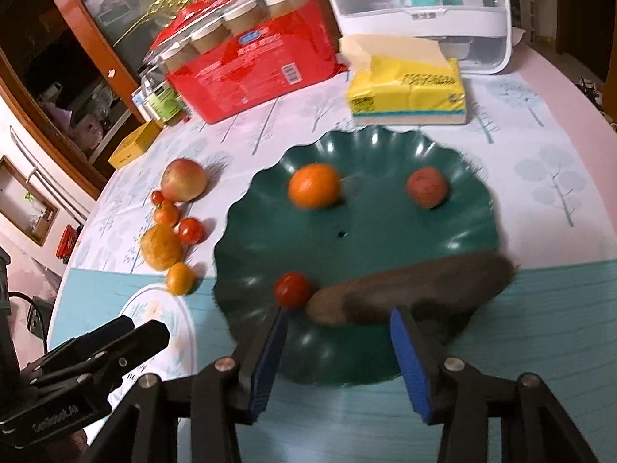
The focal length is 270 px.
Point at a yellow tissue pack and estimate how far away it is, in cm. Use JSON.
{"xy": [406, 90], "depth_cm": 25.0}
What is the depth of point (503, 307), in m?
0.17
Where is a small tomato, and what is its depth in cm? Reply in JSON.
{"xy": [293, 289], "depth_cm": 19.4}
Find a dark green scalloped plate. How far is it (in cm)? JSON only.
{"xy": [382, 362], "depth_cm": 15.4}
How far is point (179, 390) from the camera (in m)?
0.07
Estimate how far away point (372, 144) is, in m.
0.26
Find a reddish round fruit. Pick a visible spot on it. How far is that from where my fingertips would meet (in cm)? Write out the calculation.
Where the fingertips would meet: at (340, 316), depth ≈ 12.9 cm
Reddish round fruit: at (427, 187), depth ≈ 20.1 cm
Ahead = object depth - fingertip depth = 20.1 - 12.9 = 7.2 cm
Right of the fingertips ≈ 6.8 cm
Down from the fingertips ≈ -7.9 cm
Total distance = √(ahead² + right² + down²) = √(7.2² + 6.8² + (-7.9)²) = 12.7 cm
